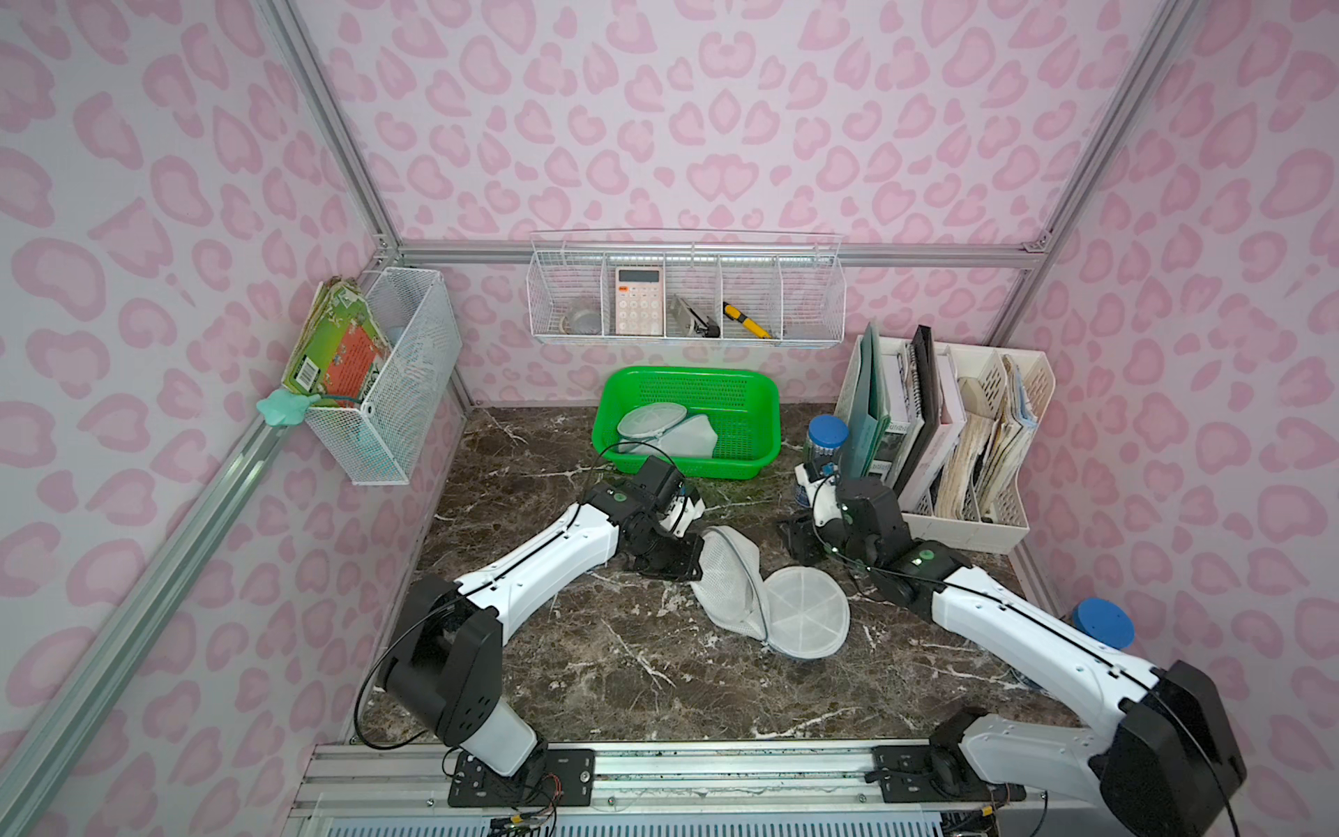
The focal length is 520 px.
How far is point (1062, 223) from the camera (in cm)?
91.1
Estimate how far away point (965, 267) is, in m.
1.021
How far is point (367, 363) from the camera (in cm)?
80.9
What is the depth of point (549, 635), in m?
0.889
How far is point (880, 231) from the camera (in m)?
0.963
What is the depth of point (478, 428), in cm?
120.0
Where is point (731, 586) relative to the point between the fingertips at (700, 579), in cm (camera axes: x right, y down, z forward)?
5.2, 2.1, 3.2
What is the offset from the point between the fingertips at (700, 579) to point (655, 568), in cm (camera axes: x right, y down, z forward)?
-6.6, -3.8, -8.6
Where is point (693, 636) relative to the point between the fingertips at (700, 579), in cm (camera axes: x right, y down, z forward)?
-1.1, 11.2, 5.8
